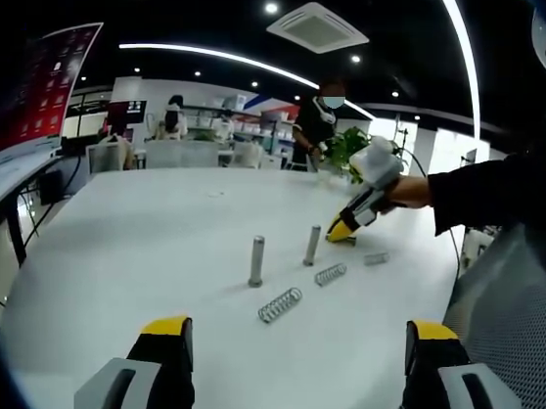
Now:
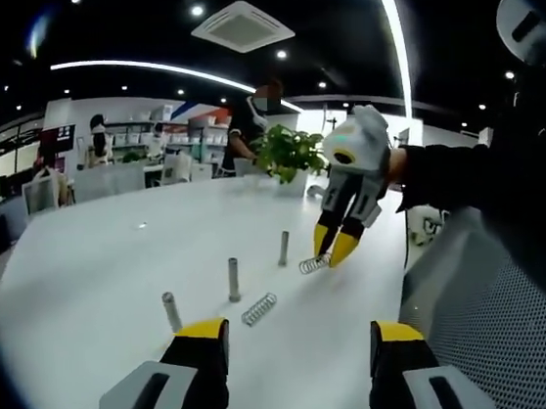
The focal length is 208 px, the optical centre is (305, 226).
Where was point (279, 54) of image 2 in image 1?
[353, 58]
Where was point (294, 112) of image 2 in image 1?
[366, 118]
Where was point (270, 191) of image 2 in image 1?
[341, 188]
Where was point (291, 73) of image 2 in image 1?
[364, 79]
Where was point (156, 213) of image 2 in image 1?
[231, 188]
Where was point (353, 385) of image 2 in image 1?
[403, 351]
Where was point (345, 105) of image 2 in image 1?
[417, 117]
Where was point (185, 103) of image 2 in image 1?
[258, 95]
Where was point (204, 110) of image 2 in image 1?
[278, 105]
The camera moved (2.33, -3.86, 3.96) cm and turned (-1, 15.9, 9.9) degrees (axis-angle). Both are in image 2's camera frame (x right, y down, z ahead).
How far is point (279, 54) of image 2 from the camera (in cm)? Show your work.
In image 1: (353, 58)
Lens distortion: too large to triangulate
Depth by eye ≈ 266.2 cm
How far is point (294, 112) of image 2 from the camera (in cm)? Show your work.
In image 1: (366, 118)
Lens distortion: too large to triangulate
Depth by eye ≈ 485.6 cm
